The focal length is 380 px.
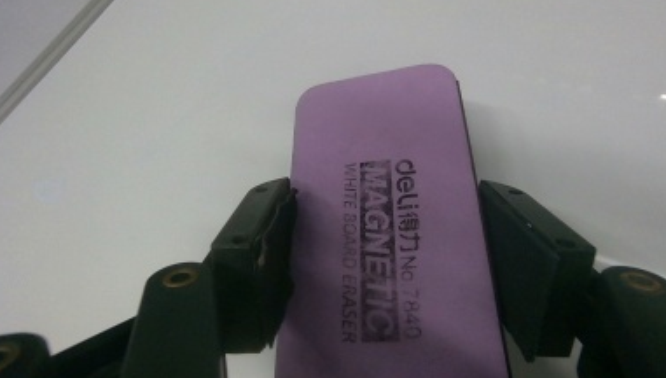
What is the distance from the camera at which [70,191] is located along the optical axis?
0.177 metres

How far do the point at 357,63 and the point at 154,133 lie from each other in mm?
99

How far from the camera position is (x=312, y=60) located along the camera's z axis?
0.560 ft

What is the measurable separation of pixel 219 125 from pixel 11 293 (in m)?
0.109

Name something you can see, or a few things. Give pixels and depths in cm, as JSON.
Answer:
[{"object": "purple eraser", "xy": [395, 244], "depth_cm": 8.2}]

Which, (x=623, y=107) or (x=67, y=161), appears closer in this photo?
(x=623, y=107)

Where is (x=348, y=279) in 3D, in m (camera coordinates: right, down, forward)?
(0.003, 0.019, 0.082)

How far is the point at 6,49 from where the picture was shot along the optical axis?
27.5 centimetres

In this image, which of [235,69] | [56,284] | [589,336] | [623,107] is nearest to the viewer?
[589,336]

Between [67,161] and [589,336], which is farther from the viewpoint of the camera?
[67,161]

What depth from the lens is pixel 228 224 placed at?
0.078 m

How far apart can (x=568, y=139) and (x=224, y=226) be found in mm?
111

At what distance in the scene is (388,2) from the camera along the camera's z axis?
0.174m

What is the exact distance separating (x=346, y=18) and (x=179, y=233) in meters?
0.121

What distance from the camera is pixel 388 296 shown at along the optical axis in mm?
78

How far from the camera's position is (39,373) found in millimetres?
52

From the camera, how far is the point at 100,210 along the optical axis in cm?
16.6

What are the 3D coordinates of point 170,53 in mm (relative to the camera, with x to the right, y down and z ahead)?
(-86, -72, 204)
